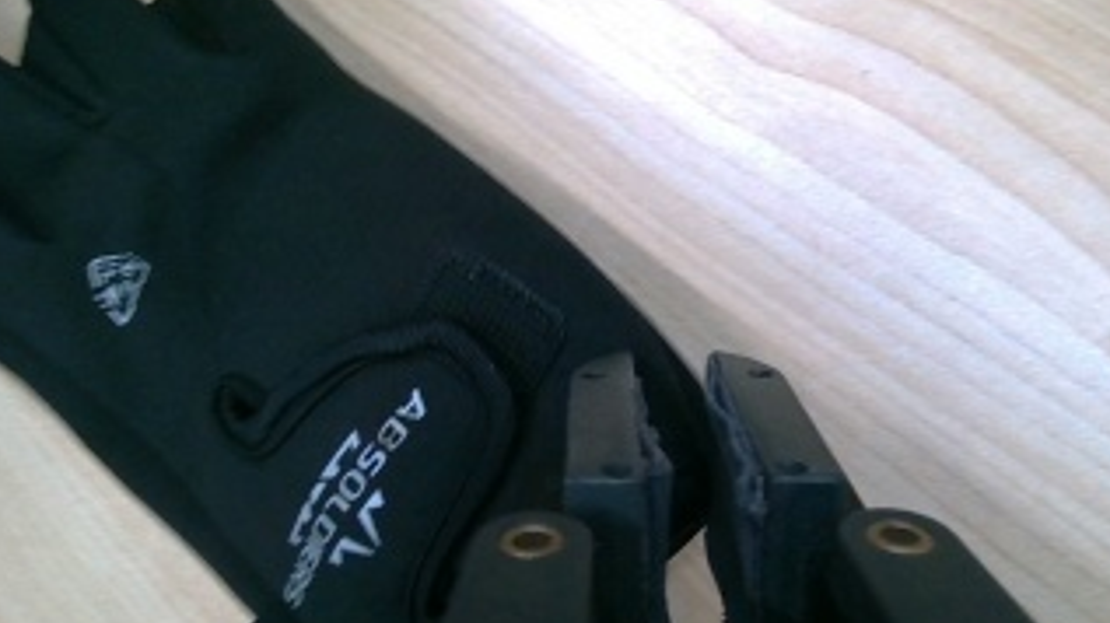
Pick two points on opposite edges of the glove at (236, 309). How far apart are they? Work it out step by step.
Real size ≈ 10.1 cm
Opposite edges: (96, 449), (422, 126)
Size in the image = √((422 − 96)² + (449 − 126)²) = 459 px
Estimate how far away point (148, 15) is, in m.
0.18
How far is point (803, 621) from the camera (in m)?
0.08
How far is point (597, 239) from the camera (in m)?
0.17
